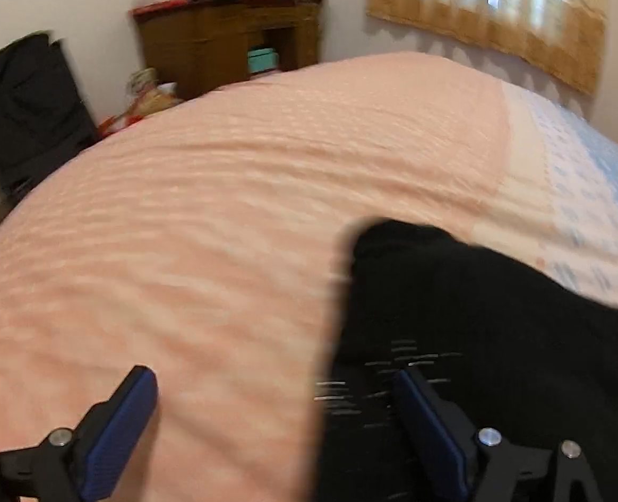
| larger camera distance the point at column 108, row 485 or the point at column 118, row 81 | The point at column 118, row 81. |
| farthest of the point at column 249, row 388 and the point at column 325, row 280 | The point at column 325, row 280. |
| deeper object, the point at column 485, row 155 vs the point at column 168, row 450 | The point at column 485, row 155. |
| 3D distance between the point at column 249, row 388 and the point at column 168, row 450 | 4 cm. |
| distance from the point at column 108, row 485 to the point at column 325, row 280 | 12 cm. |
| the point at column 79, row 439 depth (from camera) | 6 cm. |
